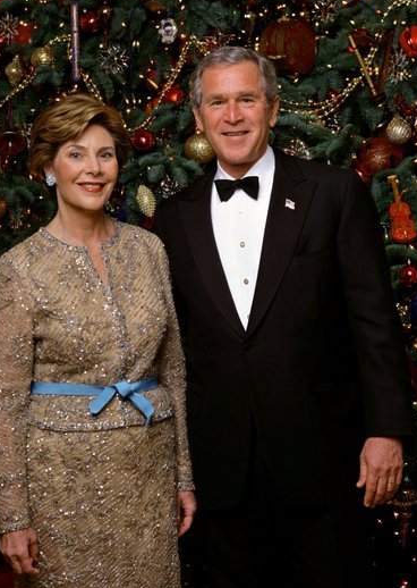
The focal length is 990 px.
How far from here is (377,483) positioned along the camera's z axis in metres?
2.48

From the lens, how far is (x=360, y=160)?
12.1 ft

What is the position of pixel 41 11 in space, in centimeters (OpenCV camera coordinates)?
(-65, -110, 386)

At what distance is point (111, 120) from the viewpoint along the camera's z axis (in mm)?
2464

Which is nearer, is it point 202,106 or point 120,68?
point 202,106

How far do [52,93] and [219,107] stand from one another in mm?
1546

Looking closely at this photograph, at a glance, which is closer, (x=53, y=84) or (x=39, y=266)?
(x=39, y=266)

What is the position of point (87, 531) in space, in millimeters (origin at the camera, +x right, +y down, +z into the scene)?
(-294, 578, 2406)

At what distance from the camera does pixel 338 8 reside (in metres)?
3.80

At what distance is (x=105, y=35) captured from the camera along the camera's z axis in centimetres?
376

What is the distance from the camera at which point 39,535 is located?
7.90ft

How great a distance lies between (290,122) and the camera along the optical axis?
361 cm

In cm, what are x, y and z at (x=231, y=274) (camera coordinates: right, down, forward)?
(6, -5, 256)

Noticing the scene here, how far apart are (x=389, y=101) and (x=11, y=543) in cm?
222

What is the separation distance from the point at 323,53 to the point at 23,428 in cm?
206

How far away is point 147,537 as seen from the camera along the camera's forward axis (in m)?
2.47

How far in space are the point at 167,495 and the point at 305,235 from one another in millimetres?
748

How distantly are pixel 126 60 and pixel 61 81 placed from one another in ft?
0.85

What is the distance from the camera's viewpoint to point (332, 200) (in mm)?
2538

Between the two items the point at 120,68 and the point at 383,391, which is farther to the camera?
the point at 120,68

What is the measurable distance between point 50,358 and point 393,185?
5.40 feet
